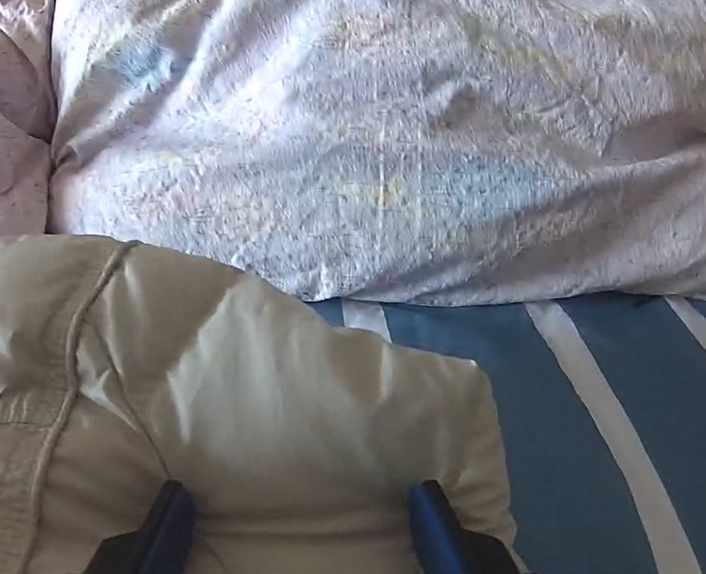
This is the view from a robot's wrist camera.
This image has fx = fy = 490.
For this image, determine the depth of point 468,117. Use inches. Number only.

11.1

Need depth of point 35,6 from the camera. Use inches. Number only.

12.4

In terms of depth, which comes first from the camera: point 533,337 or point 287,543?

point 287,543

